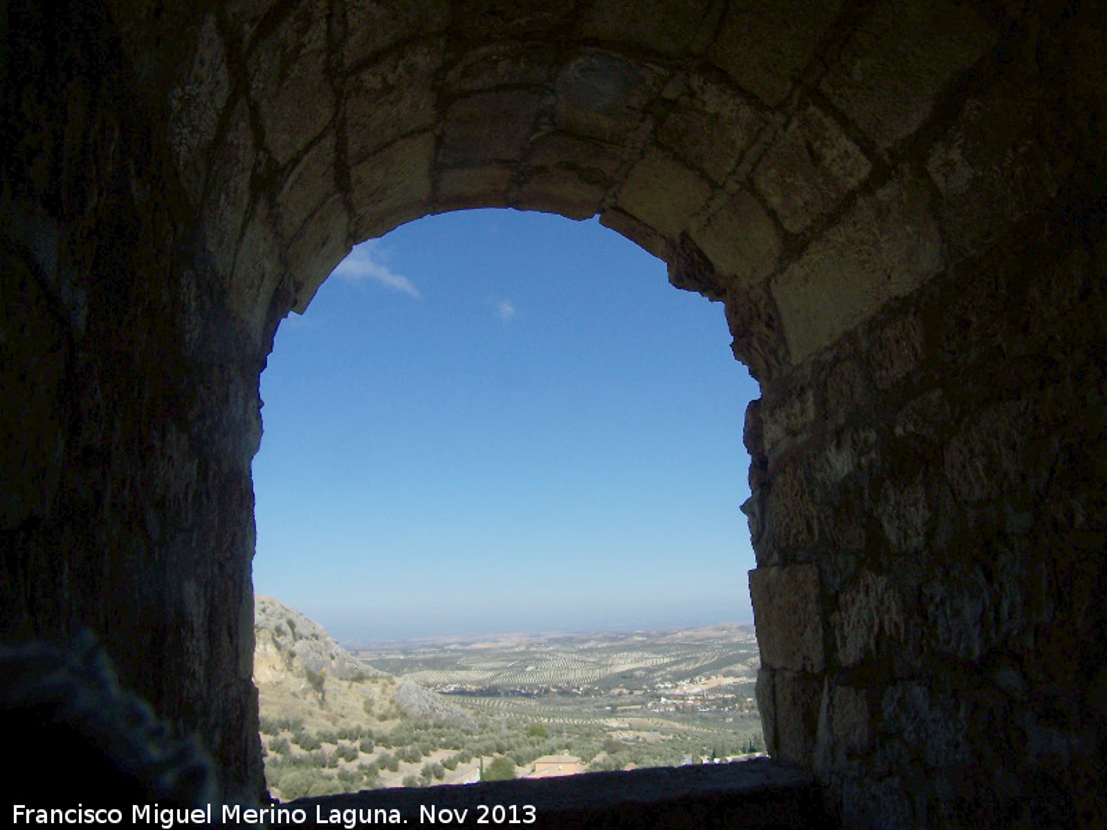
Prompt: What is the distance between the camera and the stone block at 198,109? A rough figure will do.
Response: 2.0 metres

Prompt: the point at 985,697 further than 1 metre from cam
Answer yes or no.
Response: yes

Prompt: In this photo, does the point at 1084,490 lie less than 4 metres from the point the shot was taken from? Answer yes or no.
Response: yes

